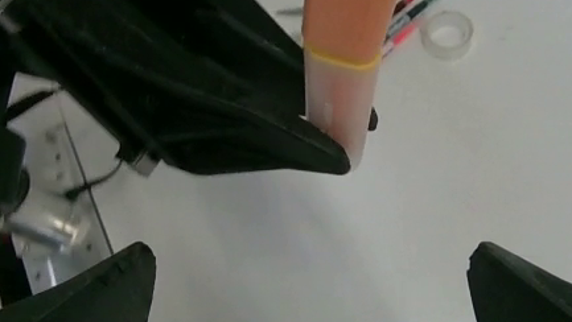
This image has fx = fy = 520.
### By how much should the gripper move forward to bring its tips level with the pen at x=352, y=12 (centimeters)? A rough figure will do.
3 cm

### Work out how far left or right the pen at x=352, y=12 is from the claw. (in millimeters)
11 mm right

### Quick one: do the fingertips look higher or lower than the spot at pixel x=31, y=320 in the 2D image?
higher

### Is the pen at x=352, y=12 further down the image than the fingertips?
no

